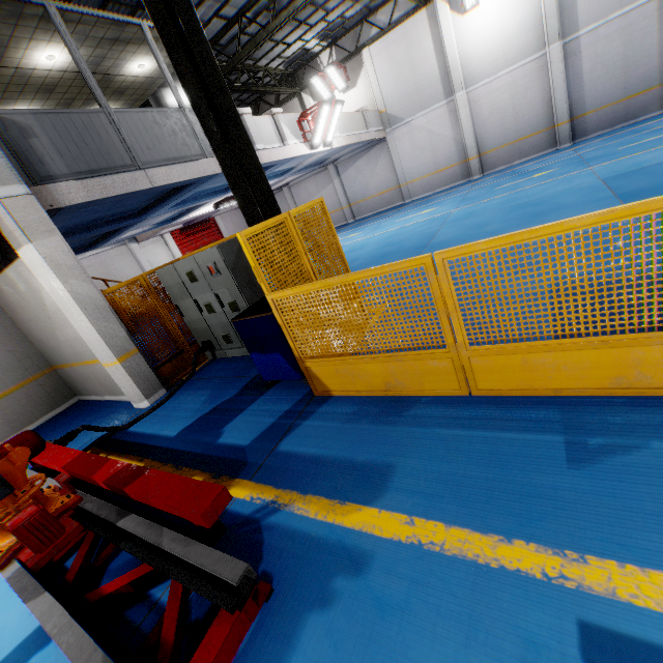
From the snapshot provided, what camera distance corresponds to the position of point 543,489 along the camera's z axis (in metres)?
2.25

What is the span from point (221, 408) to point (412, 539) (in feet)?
12.1

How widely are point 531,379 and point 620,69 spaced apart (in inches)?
734

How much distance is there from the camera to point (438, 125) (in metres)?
17.5

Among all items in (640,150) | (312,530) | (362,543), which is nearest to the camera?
(362,543)

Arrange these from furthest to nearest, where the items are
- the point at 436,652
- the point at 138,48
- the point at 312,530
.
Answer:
the point at 138,48, the point at 312,530, the point at 436,652

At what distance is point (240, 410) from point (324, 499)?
7.82 feet

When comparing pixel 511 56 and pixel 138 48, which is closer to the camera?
pixel 138 48

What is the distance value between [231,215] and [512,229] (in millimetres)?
21151

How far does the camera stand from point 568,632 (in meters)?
1.61

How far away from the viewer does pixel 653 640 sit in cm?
149

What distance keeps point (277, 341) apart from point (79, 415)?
6171 millimetres

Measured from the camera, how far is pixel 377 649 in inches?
72.1

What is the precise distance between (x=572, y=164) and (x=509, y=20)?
835 cm

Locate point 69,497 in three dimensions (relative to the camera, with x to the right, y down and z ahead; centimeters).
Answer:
(-279, 178, 354)

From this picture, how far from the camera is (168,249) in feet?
65.6

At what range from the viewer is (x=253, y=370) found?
6035 mm

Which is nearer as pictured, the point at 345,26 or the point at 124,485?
the point at 124,485

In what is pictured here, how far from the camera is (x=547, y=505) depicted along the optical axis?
2.15 m

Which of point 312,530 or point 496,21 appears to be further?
point 496,21

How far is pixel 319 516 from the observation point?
273 cm

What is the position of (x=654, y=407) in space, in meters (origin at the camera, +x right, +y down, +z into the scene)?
(2.40, 0.57, 2.46)

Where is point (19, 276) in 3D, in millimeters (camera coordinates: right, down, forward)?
(-6098, -1082, 6473)
